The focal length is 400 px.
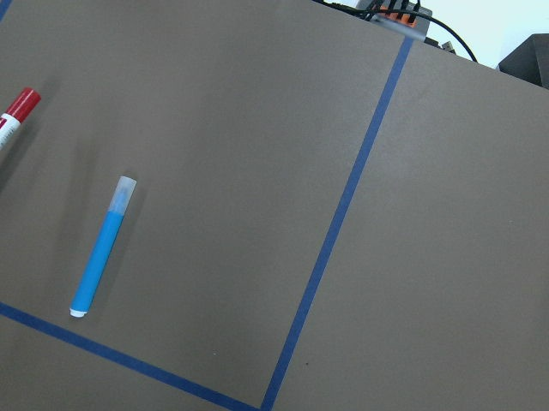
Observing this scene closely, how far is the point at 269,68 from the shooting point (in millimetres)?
406

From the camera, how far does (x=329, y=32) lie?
415mm

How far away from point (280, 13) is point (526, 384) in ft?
1.439

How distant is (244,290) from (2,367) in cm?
22.7

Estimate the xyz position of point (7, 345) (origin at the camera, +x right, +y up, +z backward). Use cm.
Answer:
(-24.2, -12.8, -35.5)

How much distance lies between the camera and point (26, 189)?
37.7cm

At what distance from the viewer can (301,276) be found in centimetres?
37.5

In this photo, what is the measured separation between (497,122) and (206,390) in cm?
38.9

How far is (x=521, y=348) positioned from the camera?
37.2cm

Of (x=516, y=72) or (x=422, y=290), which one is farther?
(x=516, y=72)

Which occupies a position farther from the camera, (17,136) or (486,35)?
(486,35)

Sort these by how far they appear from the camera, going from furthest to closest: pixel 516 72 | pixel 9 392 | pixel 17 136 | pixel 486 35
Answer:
pixel 486 35, pixel 516 72, pixel 17 136, pixel 9 392

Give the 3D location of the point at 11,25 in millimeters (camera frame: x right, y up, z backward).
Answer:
(-270, 184, -403)

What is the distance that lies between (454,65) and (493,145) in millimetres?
93

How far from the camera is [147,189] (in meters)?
0.382

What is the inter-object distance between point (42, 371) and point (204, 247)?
0.589 feet

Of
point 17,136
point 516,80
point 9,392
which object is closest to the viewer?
point 9,392

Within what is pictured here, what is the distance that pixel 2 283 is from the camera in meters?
0.363

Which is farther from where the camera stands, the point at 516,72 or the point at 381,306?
the point at 516,72

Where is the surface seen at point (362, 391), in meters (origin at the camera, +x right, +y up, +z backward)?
(0.080, -0.172, -0.361)

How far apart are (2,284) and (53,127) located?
0.512 ft

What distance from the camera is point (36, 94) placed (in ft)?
1.156

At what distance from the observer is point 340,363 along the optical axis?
1.194ft
